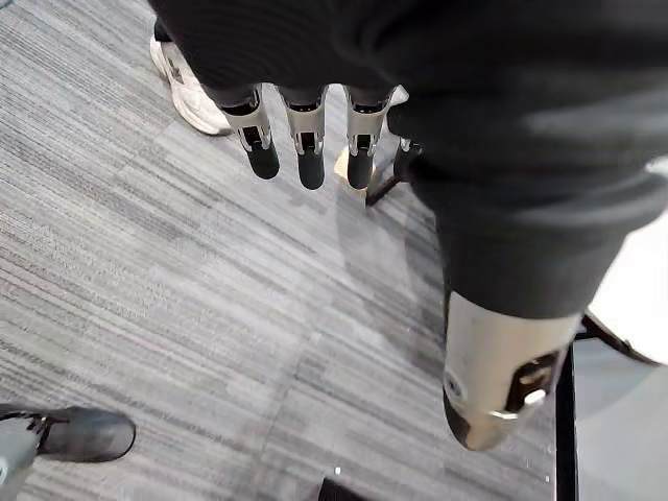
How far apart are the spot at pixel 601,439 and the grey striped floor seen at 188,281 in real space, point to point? Around 105.2 centimetres.
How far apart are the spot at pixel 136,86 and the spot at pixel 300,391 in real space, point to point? Around 67.4 centimetres.
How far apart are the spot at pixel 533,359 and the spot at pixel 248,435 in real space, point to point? Around 55.4 centimetres.
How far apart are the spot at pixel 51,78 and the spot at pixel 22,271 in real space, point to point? Around 36.6 centimetres.
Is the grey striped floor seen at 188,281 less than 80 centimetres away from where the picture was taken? Yes.
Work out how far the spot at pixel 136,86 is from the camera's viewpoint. I'd say 62.8 centimetres.
